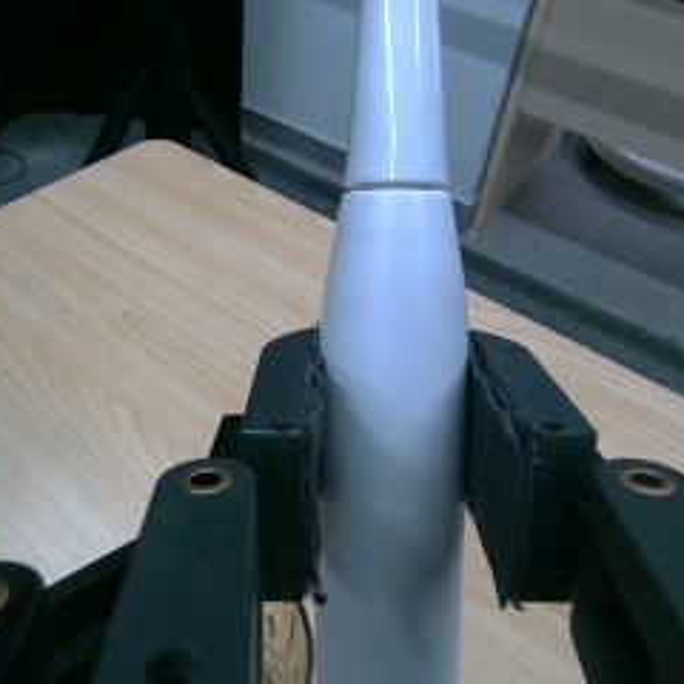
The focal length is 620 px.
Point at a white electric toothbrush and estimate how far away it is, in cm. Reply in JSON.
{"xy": [394, 326], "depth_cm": 9.1}
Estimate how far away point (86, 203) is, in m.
0.488
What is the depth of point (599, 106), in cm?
121.3
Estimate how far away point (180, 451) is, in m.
0.340
